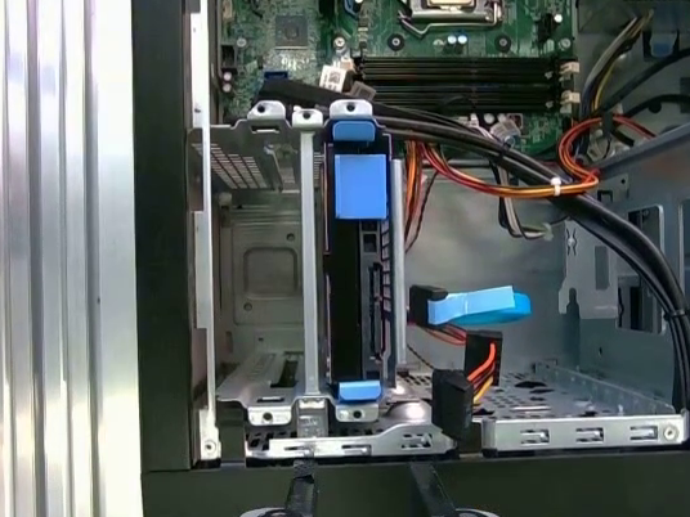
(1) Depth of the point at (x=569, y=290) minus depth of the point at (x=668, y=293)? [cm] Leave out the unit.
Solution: 7.7
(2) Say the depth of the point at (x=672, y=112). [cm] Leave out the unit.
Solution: 37.5
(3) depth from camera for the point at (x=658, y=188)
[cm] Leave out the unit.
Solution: 27.6
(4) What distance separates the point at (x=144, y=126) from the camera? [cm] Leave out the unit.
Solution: 18.6
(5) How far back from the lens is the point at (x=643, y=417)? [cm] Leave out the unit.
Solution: 19.8
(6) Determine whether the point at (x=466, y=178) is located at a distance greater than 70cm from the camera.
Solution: No
